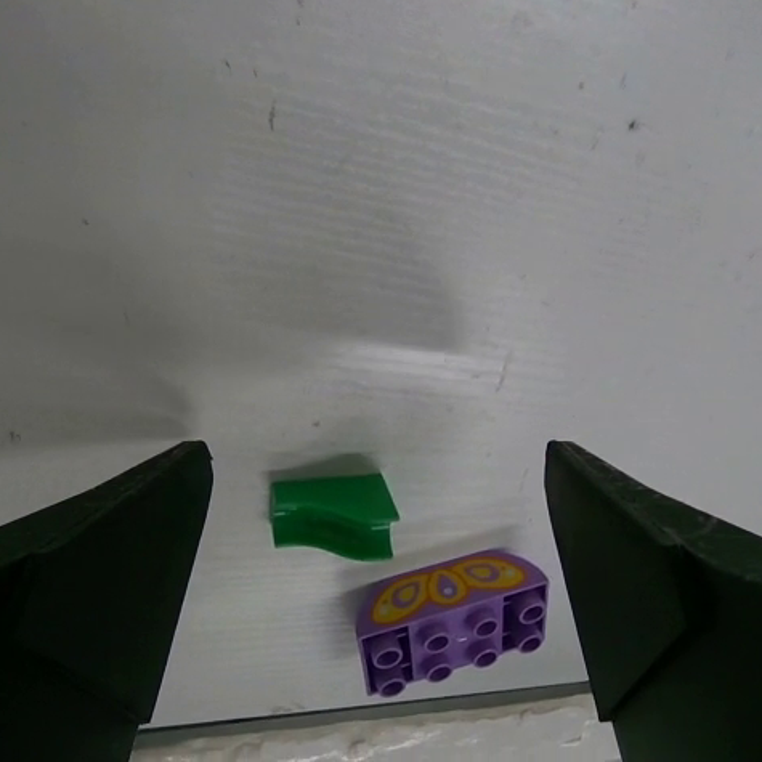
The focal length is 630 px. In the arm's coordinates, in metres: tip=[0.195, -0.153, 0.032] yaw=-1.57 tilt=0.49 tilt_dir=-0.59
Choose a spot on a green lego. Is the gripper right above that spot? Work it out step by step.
Green lego: at (340, 514)
Going straight down, the gripper lands at: (353, 411)
Offset right in the image ≈ -0.007 m
Offset up in the image ≈ -0.024 m
Image right, in the arm's axes = (cos(yaw), sin(yaw)) = (cos(-1.57), sin(-1.57)) = (0.001, -1.000)
Image up, in the arm's axes = (-sin(yaw), cos(yaw)) = (1.000, 0.001)
Move = offset right · image right + offset up · image up = -0.007 · (0.001, -1.000) + (-0.024) · (1.000, 0.001) = (-0.024, 0.007) m
Target = tip + move = (0.195, -0.153) + (-0.024, 0.007) = (0.171, -0.146) m
Length of the move = √((-0.024)² + 0.007²) = 0.025 m
Lined up (within 0.02 m)? 0.025 ≥ 0.02, so no
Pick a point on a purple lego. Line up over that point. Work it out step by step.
Purple lego: at (430, 621)
Going straight down, the gripper lands at: (353, 411)
Offset right in the image ≈ 0.018 m
Offset up in the image ≈ -0.070 m
Image right, in the arm's axes = (cos(yaw), sin(yaw)) = (cos(-1.57), sin(-1.57)) = (0.001, -1.000)
Image up, in the arm's axes = (-sin(yaw), cos(yaw)) = (1.000, 0.001)
Move = offset right · image right + offset up · image up = 0.018 · (0.001, -1.000) + (-0.070) · (1.000, 0.001) = (-0.070, -0.018) m
Target = tip + move = (0.195, -0.153) + (-0.070, -0.018) = (0.125, -0.171) m
Length of the move = √((-0.070)² + (-0.018)²) = 0.072 m
Lined up already (within 0.02 m)? 0.072 ≥ 0.02, so no
